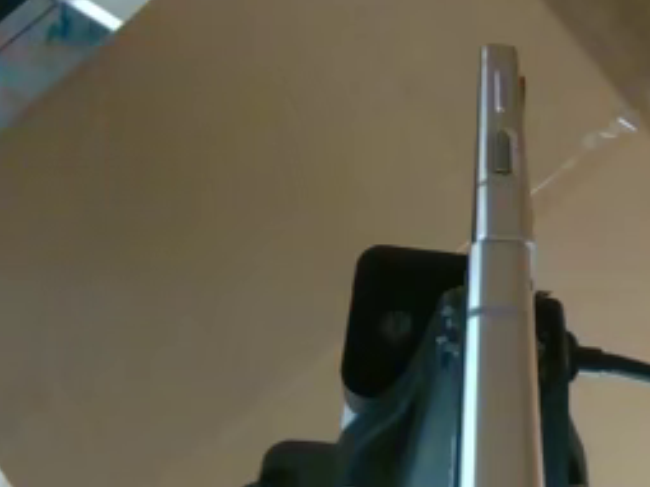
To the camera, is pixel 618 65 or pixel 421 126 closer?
pixel 618 65

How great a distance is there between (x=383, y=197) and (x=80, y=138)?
1.105ft

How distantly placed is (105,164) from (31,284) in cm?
15.4

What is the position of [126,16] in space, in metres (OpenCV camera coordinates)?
(-0.209, -0.248, 0.976)

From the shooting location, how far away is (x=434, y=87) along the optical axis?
2.870ft

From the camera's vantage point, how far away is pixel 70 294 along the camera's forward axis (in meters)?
0.97

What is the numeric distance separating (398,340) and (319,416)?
700mm

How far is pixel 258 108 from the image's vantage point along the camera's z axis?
3.032ft

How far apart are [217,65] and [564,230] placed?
412 mm

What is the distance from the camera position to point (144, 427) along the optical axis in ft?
3.12

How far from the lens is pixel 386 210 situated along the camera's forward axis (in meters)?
0.89

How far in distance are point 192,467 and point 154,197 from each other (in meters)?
0.29

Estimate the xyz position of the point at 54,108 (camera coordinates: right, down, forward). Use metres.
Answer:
(-0.282, -0.146, 0.980)

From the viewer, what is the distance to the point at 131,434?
95.6 centimetres

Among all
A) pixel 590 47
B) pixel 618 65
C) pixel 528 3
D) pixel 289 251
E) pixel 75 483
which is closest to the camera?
pixel 618 65

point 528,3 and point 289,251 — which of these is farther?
point 289,251

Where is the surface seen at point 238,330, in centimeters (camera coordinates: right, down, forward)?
(-8.7, 9.3, 92.5)

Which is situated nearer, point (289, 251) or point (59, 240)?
point (289, 251)

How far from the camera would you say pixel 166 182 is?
94.8 centimetres

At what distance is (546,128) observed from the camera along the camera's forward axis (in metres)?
0.84

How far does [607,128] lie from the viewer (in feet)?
2.69

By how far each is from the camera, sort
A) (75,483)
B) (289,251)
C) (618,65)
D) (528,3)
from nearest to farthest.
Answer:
(618,65), (528,3), (289,251), (75,483)

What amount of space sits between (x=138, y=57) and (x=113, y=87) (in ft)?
0.14
